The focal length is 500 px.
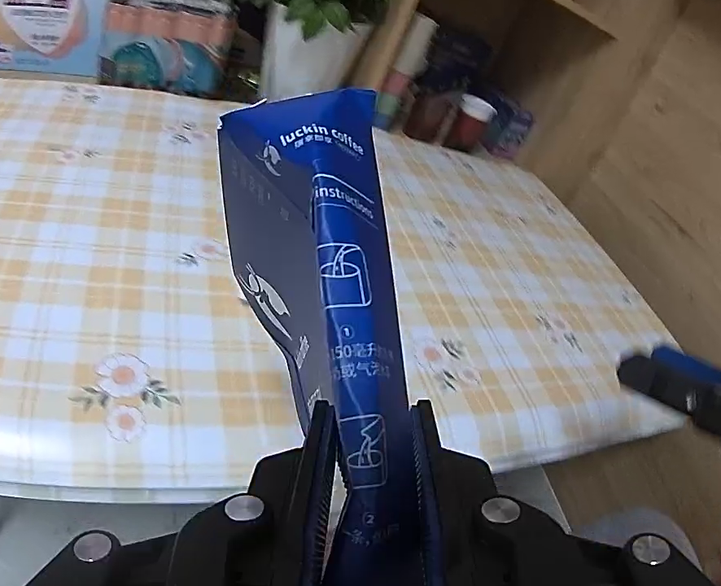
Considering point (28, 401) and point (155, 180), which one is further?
point (155, 180)

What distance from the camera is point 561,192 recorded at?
3.361 ft

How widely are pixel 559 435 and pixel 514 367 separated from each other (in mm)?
83

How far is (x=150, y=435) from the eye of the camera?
0.982 ft

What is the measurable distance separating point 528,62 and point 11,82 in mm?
1027

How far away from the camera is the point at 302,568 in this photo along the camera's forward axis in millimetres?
67

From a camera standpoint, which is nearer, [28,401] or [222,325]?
[28,401]

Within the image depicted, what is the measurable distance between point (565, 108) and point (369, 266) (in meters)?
0.984

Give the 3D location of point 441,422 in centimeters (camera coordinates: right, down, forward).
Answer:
(6.6, 10.6, 39.8)

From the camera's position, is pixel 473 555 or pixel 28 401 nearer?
pixel 473 555

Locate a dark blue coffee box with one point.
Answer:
(328, 264)

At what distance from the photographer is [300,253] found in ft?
0.374

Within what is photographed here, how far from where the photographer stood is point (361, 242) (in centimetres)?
10.1

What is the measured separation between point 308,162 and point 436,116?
34.63 inches

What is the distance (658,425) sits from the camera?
1.767 ft

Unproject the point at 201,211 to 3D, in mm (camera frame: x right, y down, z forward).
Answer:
(-163, -83, 490)

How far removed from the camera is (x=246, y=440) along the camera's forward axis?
0.326 m

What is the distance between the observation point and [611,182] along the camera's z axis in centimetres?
94.3
